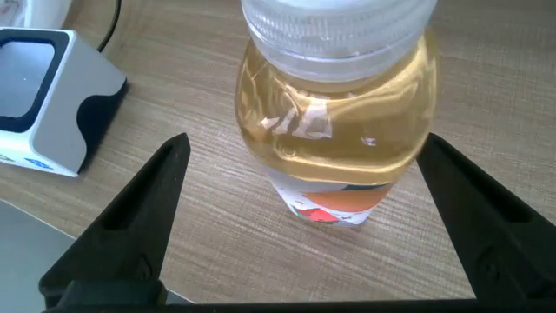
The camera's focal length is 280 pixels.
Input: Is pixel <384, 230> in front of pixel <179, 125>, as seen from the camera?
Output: Yes.
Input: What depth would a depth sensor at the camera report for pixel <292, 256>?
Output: 203 millimeters.
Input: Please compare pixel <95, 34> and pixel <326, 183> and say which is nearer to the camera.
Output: Pixel <326, 183>.
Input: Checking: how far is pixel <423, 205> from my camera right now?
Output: 204 millimeters.
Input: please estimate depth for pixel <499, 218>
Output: 73 millimeters.
